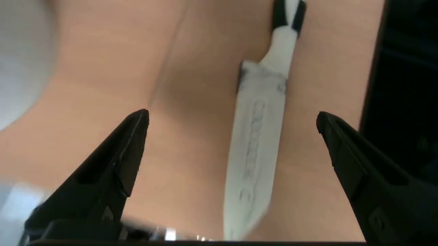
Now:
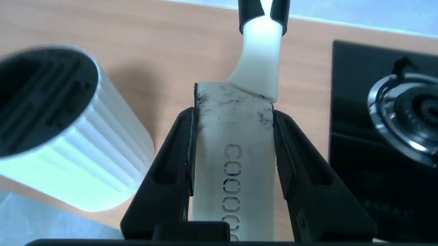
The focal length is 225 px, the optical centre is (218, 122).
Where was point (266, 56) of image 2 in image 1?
moved
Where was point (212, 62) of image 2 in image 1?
out of view
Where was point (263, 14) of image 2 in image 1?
moved
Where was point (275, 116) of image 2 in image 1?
on the gripper
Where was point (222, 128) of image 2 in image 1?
moved
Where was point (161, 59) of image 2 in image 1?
out of view
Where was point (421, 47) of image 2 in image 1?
out of view
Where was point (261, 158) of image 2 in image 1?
moved
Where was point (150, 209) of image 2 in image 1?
on the gripper
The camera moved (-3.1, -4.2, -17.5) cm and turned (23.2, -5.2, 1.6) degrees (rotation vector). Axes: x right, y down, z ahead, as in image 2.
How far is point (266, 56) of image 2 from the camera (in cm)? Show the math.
In image 1: it moved, so can't triangulate
Depth by eye ~ 13.0 cm
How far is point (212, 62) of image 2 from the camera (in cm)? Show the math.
In image 1: out of view, so can't triangulate
Depth by eye ~ 53.6 cm
